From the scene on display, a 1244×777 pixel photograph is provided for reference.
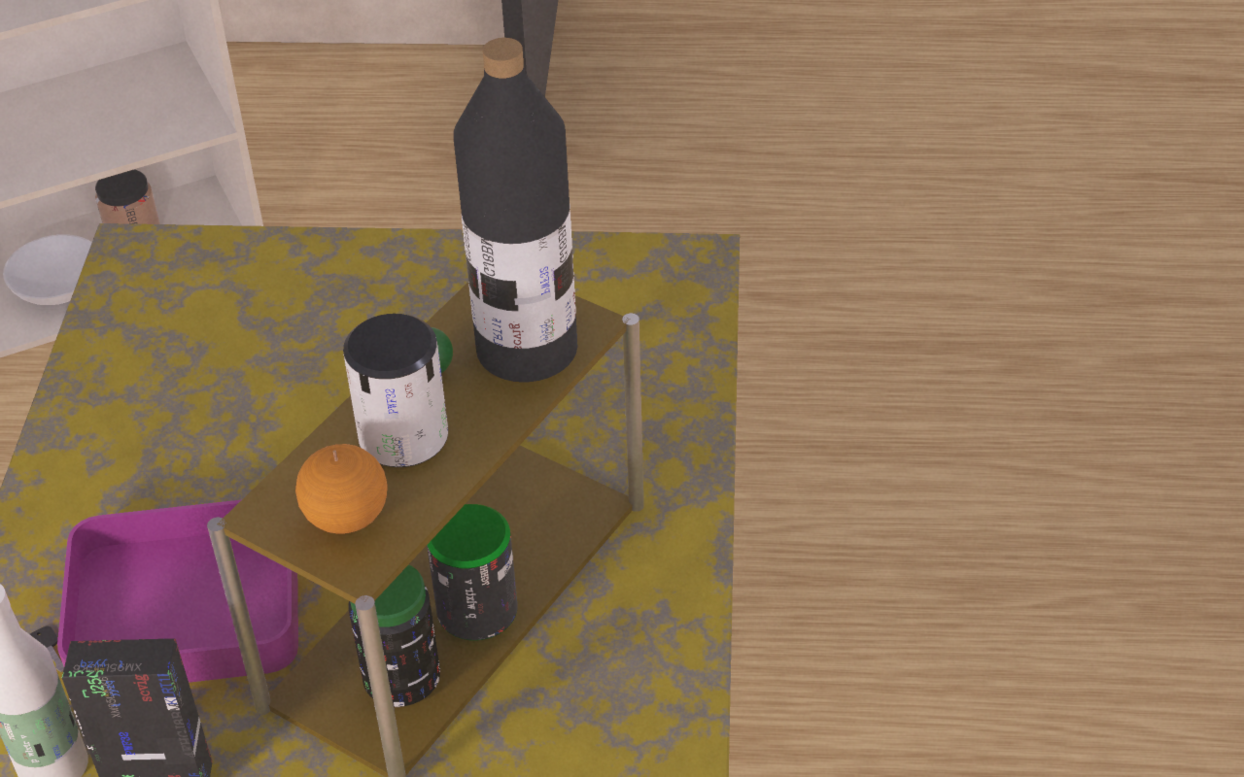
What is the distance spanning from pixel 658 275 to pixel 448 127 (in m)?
1.33

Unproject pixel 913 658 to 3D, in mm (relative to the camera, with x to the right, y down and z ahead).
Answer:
(378, 352, 2568)

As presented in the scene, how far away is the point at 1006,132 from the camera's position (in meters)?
3.34

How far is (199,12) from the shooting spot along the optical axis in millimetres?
2887

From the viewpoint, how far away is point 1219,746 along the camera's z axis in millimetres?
2461

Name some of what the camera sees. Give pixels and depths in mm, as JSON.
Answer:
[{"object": "can", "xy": [473, 573], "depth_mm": 1714}]

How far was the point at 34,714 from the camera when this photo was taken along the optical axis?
1616mm

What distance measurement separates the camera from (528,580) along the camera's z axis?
1833mm

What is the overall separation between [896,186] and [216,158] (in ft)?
3.65

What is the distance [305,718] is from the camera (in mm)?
1729

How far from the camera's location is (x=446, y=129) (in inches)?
133.29

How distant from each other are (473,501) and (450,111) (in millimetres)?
1636

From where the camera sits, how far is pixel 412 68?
351.3 centimetres

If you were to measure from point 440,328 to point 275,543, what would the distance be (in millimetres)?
269

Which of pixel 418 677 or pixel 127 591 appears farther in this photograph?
pixel 127 591

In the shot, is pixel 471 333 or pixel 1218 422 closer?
pixel 471 333

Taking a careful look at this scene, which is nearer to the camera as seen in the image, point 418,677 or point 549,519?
point 418,677

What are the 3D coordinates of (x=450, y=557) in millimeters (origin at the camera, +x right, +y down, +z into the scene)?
(-148, 147, 1711)
